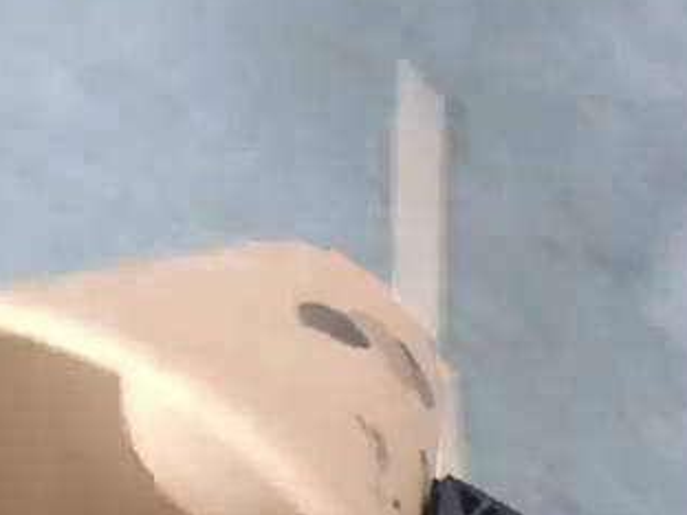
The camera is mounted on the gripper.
- So which is further, the point at (639, 293) or the point at (274, 38)?
- the point at (274, 38)
- How far back from the lens is the point at (62, 152)?
- 39.3 centimeters
- What is the distance between the camera and the point at (285, 227)?
- 36.0 centimeters
- The point at (210, 64) closer than 28 centimeters to the lens? Answer yes or no.
- no
- How far are the point at (20, 172) and the point at (210, 64) from each other?
- 8.2 centimeters
- How far does the point at (20, 172) lie from the point of view of this shot?
- 39.7 centimeters
- Camera-to-point at (199, 168) range?
- 37.5 centimeters
